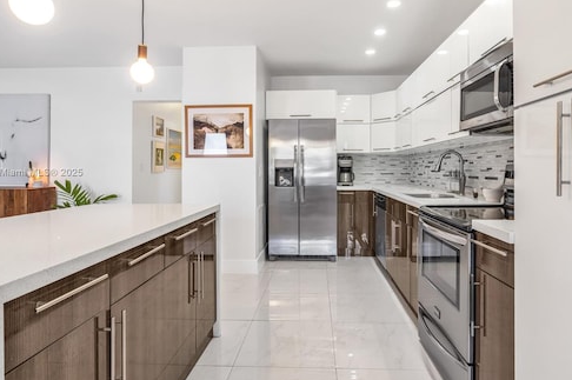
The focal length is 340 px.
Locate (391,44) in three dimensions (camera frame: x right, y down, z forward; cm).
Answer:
(121, -167, 371)

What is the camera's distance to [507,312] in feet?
4.34

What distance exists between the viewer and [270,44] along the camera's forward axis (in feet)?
12.5

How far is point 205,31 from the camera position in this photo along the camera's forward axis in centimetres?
351

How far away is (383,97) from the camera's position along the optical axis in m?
4.52

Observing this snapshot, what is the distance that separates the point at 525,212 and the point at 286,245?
3430 millimetres

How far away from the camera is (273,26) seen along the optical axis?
3.34 meters

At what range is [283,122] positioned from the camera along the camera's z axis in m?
4.32

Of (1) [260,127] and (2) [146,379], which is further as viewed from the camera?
(1) [260,127]

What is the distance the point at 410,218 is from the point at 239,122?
2260 mm

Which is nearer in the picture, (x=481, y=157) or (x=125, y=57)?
(x=481, y=157)

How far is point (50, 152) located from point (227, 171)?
2.97 meters

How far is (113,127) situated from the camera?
5.10 m

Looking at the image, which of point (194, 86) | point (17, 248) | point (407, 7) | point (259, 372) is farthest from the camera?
point (194, 86)

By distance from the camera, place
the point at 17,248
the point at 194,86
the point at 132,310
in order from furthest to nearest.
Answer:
the point at 194,86, the point at 132,310, the point at 17,248

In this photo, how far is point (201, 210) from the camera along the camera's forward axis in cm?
213

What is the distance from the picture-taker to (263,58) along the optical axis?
14.0 ft

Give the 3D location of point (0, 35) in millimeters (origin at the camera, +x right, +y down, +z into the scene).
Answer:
(-3161, -1726, 3919)

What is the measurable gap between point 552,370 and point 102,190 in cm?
542

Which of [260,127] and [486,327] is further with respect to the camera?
[260,127]

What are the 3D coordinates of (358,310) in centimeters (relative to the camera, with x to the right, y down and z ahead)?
(62, 101, 290)

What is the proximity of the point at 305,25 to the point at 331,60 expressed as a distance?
1.11 metres

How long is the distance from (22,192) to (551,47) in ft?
16.9
